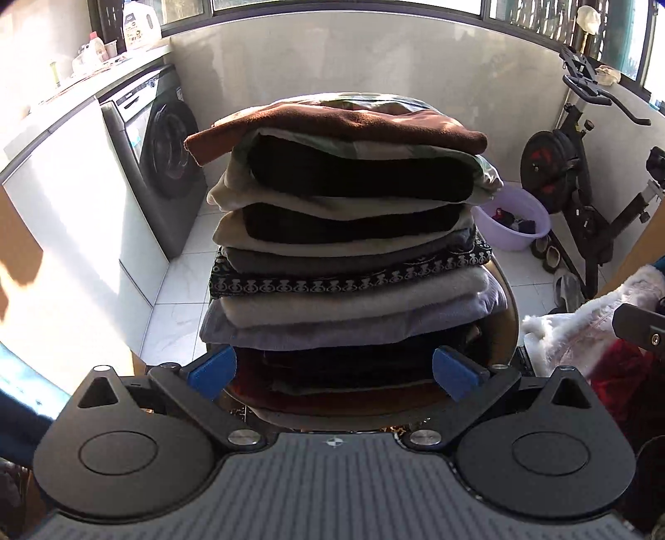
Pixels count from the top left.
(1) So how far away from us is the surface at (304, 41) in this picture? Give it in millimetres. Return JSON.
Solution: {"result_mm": 1183}
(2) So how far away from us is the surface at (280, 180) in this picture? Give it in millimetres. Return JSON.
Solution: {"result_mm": 383}
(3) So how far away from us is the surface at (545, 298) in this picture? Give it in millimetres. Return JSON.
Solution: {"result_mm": 1203}
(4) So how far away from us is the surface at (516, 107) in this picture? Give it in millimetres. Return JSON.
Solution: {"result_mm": 1403}
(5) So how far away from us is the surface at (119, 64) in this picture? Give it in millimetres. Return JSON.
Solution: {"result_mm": 792}
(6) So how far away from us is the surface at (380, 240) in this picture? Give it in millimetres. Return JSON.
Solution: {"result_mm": 412}
